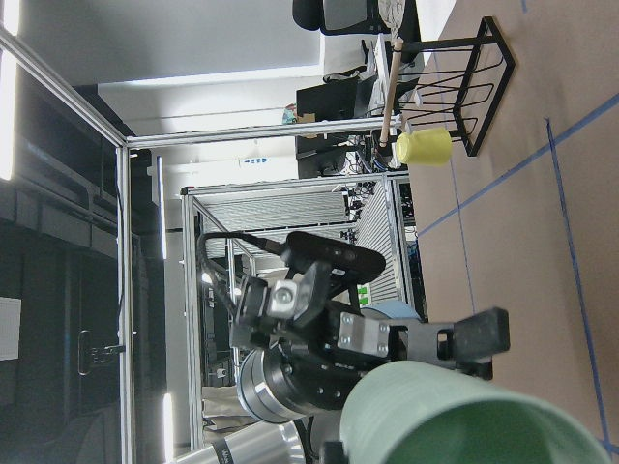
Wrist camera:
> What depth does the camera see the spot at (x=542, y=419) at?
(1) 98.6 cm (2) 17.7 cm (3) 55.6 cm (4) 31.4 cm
2
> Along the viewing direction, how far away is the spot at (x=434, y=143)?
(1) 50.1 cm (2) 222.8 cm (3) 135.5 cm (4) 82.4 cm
4
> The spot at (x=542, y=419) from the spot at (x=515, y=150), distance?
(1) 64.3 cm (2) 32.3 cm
1
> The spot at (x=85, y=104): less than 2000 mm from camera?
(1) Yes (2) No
1
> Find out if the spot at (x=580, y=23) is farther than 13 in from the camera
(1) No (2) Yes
2
